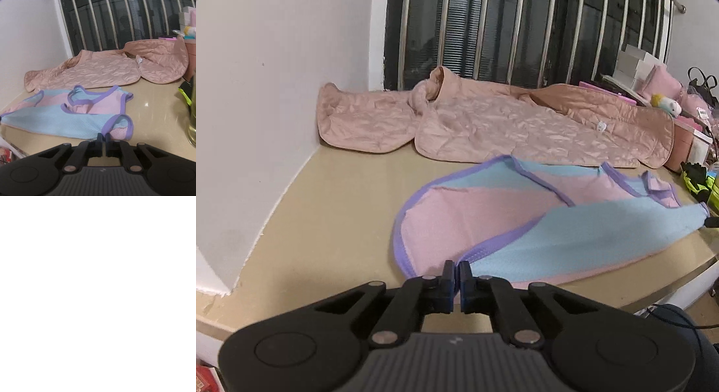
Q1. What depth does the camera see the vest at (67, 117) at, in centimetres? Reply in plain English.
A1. Roughly 21.2 centimetres.

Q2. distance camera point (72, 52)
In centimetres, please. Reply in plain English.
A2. 95.6 centimetres from the camera.

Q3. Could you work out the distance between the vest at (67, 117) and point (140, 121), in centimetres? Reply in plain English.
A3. 14.1 centimetres

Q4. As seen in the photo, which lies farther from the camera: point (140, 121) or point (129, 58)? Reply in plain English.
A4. Point (129, 58) is further.

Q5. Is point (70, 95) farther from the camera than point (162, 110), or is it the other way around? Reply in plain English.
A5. The farther one is point (70, 95).

